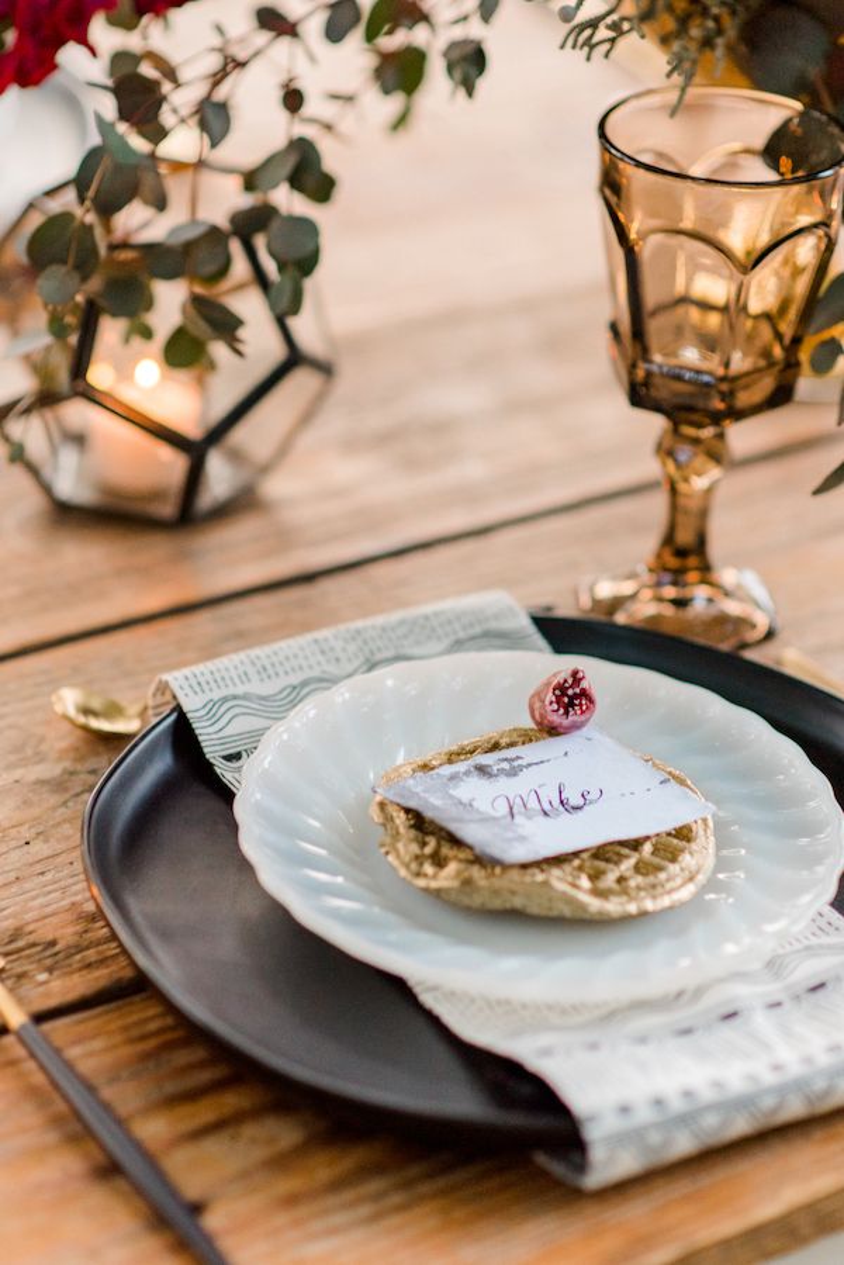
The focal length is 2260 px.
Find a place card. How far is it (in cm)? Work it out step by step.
Position in the image: (549, 797)
Edges: (380, 794), (709, 805)
Span in pixels = √((709 - 380)² + (805 - 794)²) = 329 px
True span ≈ 9.4 cm
Distance = focal length · true span / span in pixels = 2260 · 9.4 / 329 = 64.6 cm
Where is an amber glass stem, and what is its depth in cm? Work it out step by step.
Position in the image: (688, 494)
Edges: (680, 577), (697, 422)
Span in pixels = √((697 - 680)² + (577 - 422)²) = 156 px
True span ≈ 5.6 cm
Distance = focal length · true span / span in pixels = 2260 · 5.6 / 156 = 81.1 cm
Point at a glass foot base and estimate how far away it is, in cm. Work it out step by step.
Position in the image: (687, 605)
Edges: (578, 593), (775, 615)
Span in pixels = √((775 - 578)² + (615 - 593)²) = 198 px
True span ≈ 7.2 cm
Distance = focal length · true span / span in pixels = 2260 · 7.2 / 198 = 82.2 cm
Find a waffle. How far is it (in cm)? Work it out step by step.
Position in the image: (552, 878)
Edges: (374, 819), (704, 881)
Span in pixels = √((704 - 374)² + (881 - 819)²) = 336 px
True span ≈ 9.4 cm
Distance = focal length · true span / span in pixels = 2260 · 9.4 / 336 = 63.2 cm
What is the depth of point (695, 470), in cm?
81.4
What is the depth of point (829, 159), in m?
0.745
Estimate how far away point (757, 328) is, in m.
0.768
